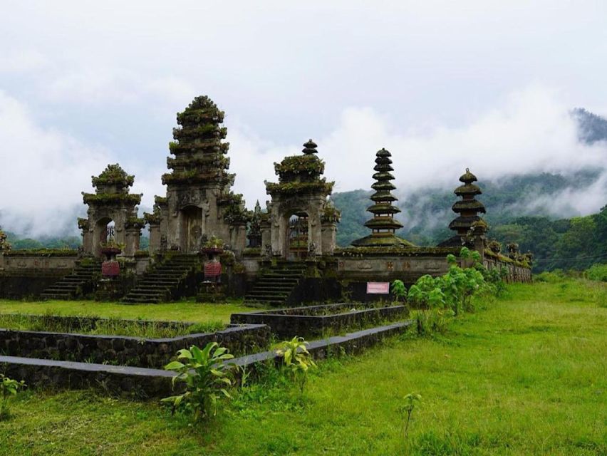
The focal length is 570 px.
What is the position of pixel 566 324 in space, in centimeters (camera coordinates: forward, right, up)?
(1491, 693, -254)

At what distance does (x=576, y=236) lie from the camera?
71.2 meters

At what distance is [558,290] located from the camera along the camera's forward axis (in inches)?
1189

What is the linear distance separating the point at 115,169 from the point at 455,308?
21980 mm

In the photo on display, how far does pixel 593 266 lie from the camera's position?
5950cm

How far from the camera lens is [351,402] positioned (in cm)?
737

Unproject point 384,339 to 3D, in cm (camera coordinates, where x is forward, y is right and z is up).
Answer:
(1247, 178, -245)

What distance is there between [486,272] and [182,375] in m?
19.2

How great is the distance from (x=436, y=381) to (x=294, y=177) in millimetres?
19154

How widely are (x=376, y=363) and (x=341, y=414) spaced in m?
3.19

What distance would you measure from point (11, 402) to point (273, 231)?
19767 millimetres

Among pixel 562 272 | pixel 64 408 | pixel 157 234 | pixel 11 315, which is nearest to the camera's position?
pixel 64 408

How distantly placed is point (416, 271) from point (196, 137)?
13.7 metres

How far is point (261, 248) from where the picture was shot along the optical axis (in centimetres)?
2733

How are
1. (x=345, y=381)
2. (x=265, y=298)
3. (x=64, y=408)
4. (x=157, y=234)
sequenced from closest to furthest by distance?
(x=64, y=408), (x=345, y=381), (x=265, y=298), (x=157, y=234)

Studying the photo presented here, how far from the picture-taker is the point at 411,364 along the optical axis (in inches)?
391

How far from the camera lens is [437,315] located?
1463 centimetres

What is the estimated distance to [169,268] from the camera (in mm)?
27547

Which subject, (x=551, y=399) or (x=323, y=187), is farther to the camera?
(x=323, y=187)

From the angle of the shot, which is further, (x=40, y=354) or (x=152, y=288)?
(x=152, y=288)

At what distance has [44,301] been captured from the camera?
2730cm

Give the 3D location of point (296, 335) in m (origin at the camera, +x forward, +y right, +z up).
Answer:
(12.80, -0.15, -2.42)

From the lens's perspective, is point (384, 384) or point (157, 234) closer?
point (384, 384)
